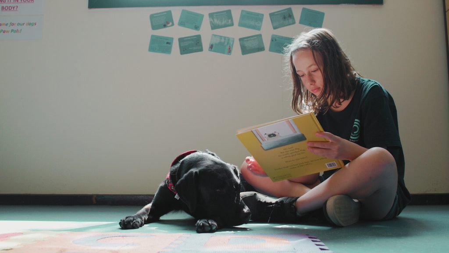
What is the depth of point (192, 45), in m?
2.756
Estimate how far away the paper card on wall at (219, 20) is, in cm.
275.0
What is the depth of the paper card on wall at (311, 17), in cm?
271.5
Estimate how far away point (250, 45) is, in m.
2.736
